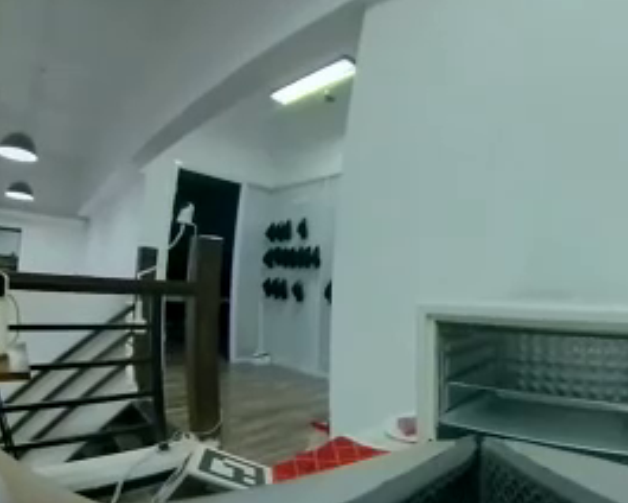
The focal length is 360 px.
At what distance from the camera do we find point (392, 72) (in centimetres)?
108.8

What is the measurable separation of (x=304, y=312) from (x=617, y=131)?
3650 millimetres

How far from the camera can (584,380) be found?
46.5 cm

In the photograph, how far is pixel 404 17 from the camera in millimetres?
1093

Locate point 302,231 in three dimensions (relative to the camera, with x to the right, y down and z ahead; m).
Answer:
(-0.131, -0.218, 4.151)

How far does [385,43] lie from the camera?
3.737 feet

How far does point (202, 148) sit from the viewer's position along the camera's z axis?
13.795 ft

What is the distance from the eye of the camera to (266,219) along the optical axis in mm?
4656

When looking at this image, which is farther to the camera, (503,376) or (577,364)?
(503,376)

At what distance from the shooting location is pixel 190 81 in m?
2.401

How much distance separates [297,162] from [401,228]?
346.1 cm

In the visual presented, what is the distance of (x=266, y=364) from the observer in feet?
14.498

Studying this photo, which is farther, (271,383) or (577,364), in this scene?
(271,383)

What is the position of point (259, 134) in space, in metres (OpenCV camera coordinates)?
(-0.688, -1.362, 4.477)

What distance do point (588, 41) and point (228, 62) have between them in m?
1.824

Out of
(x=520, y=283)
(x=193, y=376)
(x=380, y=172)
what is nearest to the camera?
(x=520, y=283)

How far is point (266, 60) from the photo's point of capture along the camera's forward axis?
1758mm

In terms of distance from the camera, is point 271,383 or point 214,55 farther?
point 271,383

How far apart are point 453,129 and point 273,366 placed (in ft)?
12.647

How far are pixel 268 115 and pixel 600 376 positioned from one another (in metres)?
4.364

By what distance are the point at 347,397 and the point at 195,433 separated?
134.1 cm

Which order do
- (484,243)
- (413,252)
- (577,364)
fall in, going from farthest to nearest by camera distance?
(413,252) → (484,243) → (577,364)

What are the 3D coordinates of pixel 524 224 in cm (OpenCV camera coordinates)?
(45.5, -6.7, 70.0)
